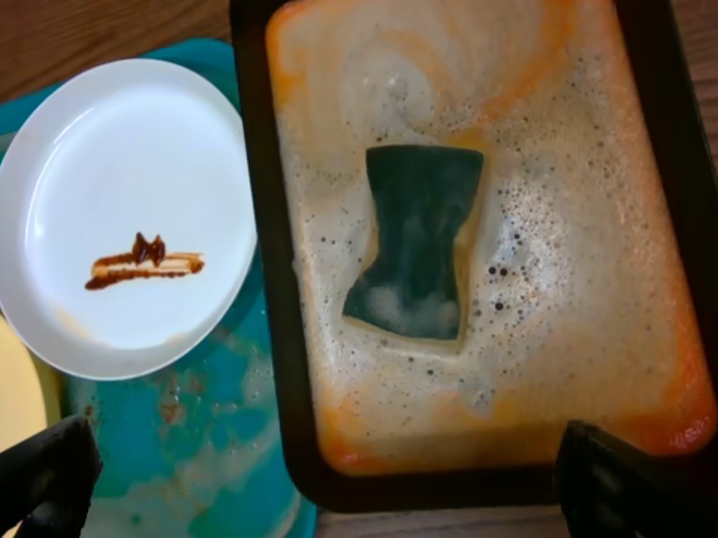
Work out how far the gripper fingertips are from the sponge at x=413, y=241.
13.9 centimetres.

